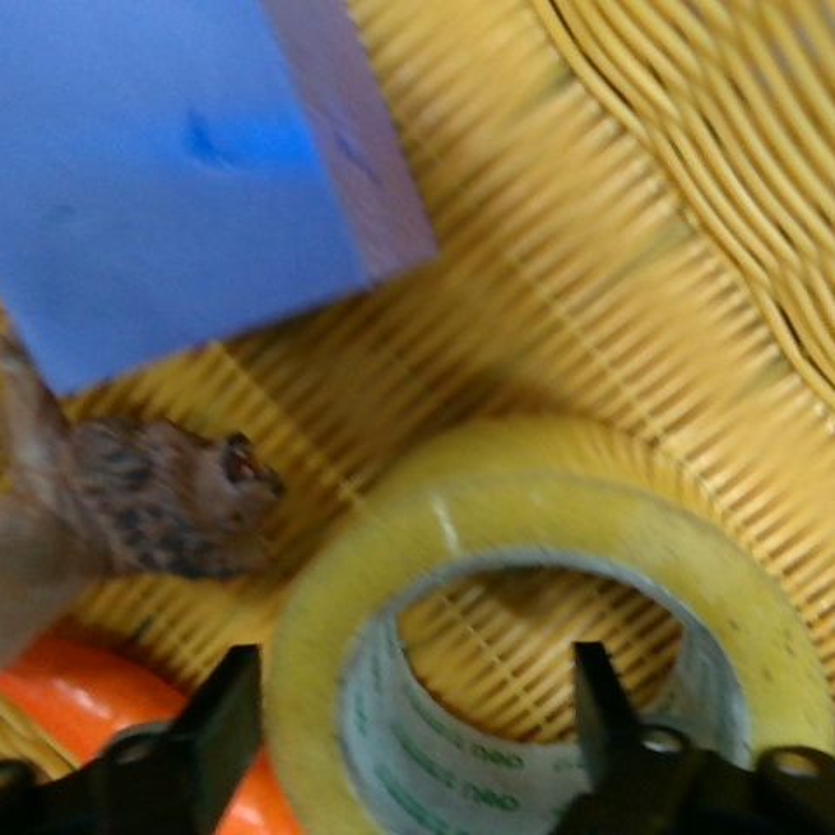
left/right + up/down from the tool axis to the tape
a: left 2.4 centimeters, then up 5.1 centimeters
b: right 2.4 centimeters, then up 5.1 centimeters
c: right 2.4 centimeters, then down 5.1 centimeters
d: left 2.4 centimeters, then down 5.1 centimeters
b
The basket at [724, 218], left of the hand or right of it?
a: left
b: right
b
